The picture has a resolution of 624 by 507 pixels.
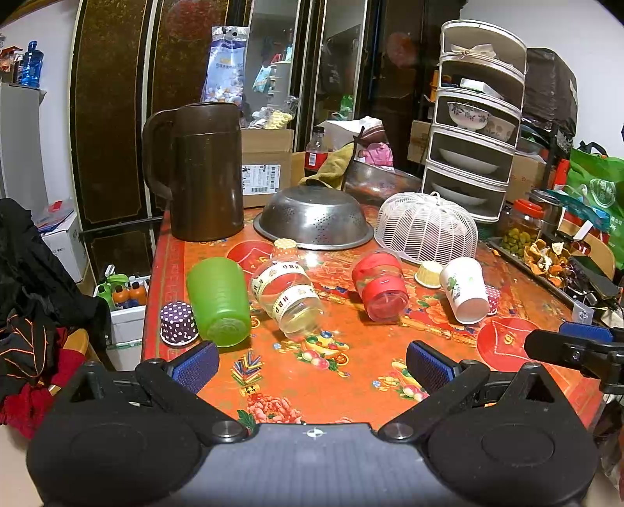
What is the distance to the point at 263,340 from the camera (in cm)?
32.4

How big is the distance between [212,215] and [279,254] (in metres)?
0.17

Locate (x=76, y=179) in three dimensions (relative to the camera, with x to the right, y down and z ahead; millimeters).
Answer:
(-915, -378, 800)

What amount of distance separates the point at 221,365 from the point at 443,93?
732 millimetres

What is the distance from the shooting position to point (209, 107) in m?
0.43

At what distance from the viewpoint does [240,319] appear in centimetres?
28.4

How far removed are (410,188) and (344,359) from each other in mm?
627

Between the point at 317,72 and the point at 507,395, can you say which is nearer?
the point at 507,395

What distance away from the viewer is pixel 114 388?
7.2cm

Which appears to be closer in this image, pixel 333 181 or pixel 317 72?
pixel 333 181

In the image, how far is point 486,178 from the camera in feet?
1.89

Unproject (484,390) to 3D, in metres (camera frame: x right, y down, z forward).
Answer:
(0.061, 0.040, 0.083)

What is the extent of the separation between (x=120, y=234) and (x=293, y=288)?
106.8cm

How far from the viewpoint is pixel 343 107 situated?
3.821ft

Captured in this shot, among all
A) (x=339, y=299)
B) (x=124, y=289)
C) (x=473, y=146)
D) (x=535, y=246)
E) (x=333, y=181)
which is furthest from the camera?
(x=124, y=289)

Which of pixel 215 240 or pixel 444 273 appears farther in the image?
pixel 215 240

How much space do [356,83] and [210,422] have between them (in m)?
1.40

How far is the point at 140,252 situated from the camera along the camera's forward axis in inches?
43.20

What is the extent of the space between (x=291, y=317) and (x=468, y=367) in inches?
9.01

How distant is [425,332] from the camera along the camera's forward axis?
0.36 meters

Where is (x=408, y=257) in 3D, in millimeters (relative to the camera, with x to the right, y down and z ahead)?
(177, -36, 515)

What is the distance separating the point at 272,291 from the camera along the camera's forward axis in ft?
1.03

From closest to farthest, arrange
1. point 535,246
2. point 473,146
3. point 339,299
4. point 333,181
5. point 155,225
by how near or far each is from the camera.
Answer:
point 339,299 → point 535,246 → point 473,146 → point 333,181 → point 155,225
